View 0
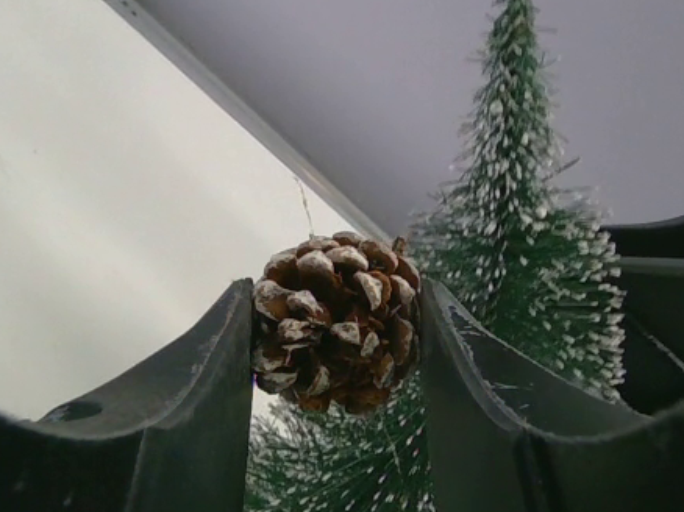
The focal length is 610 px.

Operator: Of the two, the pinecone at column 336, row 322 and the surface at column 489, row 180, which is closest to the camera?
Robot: pinecone at column 336, row 322
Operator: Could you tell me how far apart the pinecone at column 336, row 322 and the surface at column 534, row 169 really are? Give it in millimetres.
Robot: 72
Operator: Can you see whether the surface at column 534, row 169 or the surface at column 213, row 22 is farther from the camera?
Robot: surface at column 213, row 22
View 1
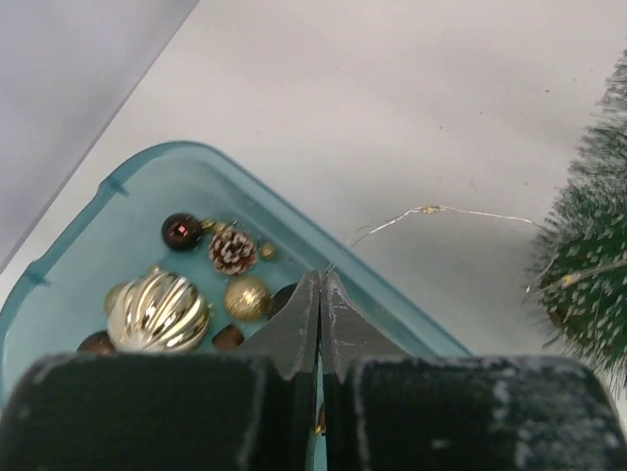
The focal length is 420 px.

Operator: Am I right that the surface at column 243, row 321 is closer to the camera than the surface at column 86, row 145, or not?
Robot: yep
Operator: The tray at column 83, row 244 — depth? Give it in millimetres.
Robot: 354
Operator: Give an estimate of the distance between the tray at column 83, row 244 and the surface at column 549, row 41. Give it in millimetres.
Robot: 441
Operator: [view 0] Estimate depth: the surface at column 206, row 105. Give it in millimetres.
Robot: 646
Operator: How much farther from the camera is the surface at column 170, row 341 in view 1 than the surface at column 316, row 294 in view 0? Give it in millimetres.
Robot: 185
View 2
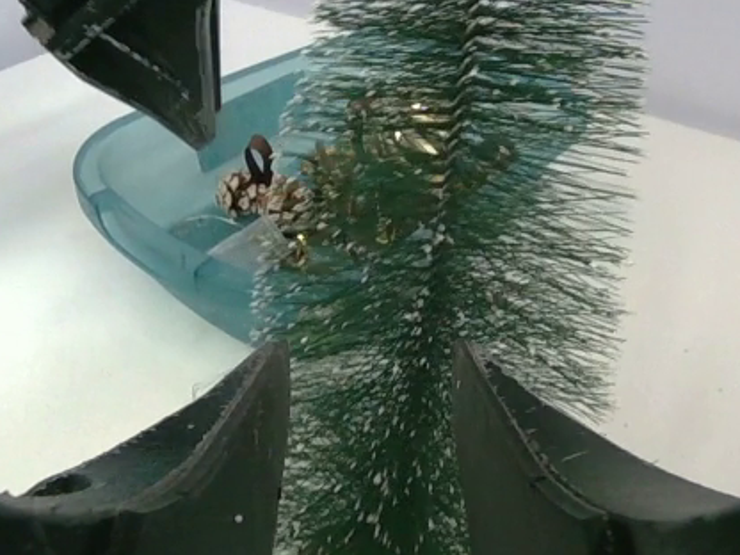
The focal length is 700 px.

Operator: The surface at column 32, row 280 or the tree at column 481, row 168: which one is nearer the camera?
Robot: tree at column 481, row 168
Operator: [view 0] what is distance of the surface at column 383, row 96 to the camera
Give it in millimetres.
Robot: 644
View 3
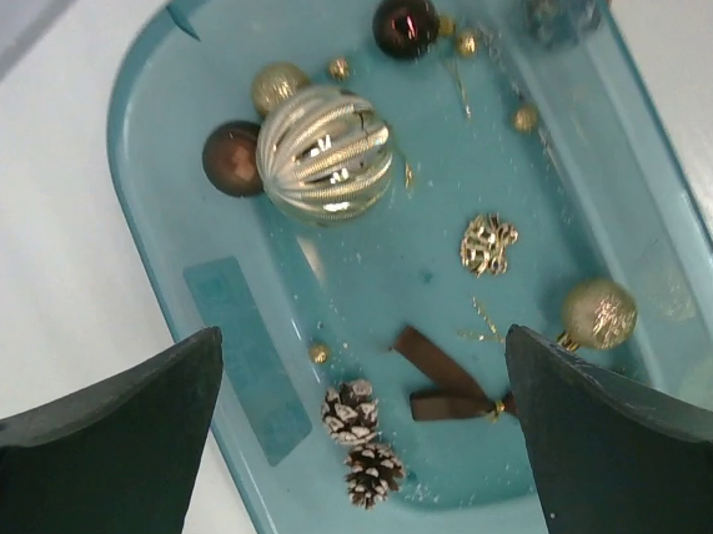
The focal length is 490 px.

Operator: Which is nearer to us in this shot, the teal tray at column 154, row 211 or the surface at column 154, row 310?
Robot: teal tray at column 154, row 211
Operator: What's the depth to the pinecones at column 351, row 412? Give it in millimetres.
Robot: 307
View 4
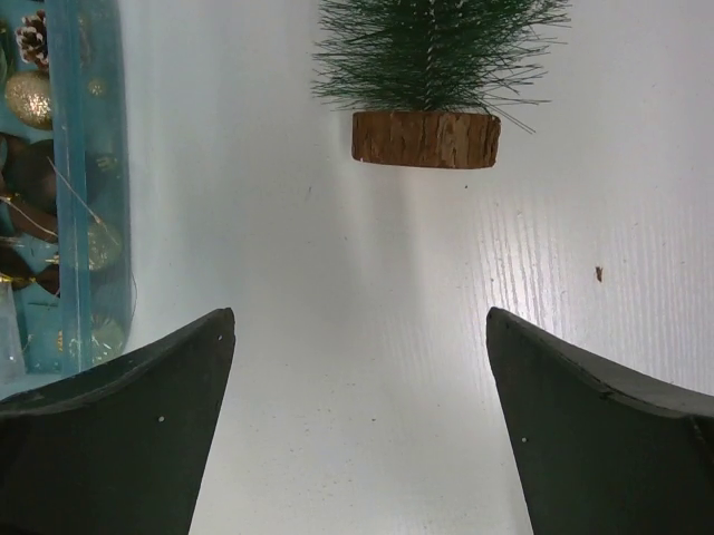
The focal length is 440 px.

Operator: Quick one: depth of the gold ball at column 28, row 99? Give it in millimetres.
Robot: 287
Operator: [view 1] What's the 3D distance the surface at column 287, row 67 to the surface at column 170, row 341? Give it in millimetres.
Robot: 289
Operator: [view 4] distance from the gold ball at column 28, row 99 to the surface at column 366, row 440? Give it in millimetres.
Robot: 327
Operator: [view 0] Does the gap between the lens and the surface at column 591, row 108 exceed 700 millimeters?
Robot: nope
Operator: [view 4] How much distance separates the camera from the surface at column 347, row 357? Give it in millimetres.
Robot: 308
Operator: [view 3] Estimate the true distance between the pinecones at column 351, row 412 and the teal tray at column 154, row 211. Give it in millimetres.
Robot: 168
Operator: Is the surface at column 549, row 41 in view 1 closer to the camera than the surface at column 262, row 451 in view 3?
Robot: nope
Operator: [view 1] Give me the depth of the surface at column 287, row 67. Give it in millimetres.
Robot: 430
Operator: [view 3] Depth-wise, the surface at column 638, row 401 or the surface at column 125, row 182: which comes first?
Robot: surface at column 638, row 401
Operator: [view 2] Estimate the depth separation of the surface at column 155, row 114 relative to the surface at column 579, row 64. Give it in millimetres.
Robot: 153
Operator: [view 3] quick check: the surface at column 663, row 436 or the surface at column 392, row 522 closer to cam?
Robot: surface at column 663, row 436
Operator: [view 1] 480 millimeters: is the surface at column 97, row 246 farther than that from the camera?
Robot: nope
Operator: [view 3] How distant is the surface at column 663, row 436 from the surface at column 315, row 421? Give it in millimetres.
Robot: 265
